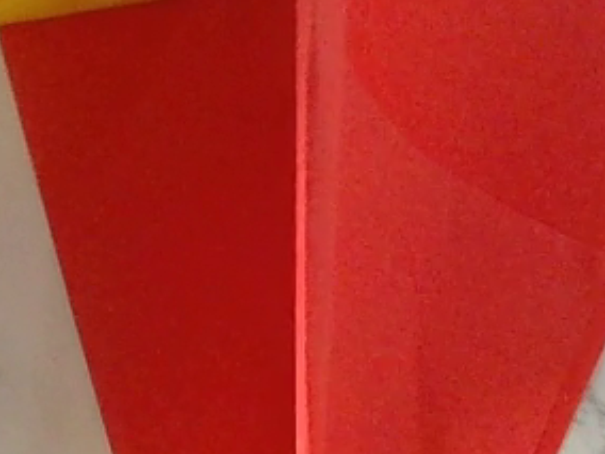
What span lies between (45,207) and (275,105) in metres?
0.033

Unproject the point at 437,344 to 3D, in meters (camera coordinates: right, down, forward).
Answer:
(0.017, 0.015, 0.105)

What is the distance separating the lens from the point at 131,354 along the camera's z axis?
104 millimetres

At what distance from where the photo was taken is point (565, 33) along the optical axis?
0.114m

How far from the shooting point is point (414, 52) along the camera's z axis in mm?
113

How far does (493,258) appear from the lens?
4.25 inches

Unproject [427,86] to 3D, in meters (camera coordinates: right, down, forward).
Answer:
(0.016, -0.018, 0.112)

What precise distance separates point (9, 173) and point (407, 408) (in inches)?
2.34

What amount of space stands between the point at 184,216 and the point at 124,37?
0.083 ft

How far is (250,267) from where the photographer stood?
0.348ft

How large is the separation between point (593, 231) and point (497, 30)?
0.030 m

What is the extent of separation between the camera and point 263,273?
0.347 feet

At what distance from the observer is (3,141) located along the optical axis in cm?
11.1

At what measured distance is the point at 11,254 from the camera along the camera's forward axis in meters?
0.107

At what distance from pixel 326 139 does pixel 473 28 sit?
0.025 meters

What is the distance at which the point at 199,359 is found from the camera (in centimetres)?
10.4

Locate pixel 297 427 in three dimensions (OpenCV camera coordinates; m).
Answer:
(-0.001, 0.025, 0.102)
